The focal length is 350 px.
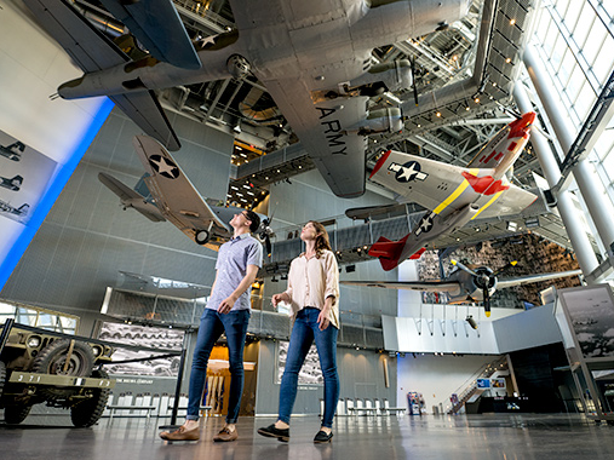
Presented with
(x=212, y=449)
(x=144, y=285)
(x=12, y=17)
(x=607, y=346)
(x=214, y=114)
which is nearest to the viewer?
(x=212, y=449)

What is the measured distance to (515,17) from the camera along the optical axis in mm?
8750

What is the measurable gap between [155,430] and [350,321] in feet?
51.4

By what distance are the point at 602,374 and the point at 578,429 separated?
4.60 meters

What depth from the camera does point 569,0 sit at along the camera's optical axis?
1133 centimetres

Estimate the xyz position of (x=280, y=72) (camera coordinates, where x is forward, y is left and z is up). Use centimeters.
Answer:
(608, 50, 279)

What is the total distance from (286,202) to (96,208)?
987cm

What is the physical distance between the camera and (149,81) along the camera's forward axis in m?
6.85

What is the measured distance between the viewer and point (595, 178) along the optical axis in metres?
11.0

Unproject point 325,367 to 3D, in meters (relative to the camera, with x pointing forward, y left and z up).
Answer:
(2.36, -0.11, -0.93)

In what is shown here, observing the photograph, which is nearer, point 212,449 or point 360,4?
point 212,449

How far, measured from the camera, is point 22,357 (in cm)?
284

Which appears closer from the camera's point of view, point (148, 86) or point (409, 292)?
point (148, 86)

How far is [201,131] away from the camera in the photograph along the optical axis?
17153 millimetres

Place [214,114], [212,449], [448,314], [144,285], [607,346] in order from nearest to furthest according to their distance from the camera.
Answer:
[212,449]
[607,346]
[144,285]
[214,114]
[448,314]

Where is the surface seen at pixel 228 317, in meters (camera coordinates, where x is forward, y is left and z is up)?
(2.41, 0.57, -0.63)

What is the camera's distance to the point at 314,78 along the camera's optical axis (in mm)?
6291

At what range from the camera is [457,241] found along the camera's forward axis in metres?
14.3

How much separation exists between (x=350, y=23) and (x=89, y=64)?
5508 mm

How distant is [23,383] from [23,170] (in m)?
6.37

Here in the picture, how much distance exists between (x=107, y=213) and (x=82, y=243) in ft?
4.97

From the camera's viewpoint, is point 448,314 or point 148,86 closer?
point 148,86

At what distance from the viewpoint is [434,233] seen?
10.2 meters
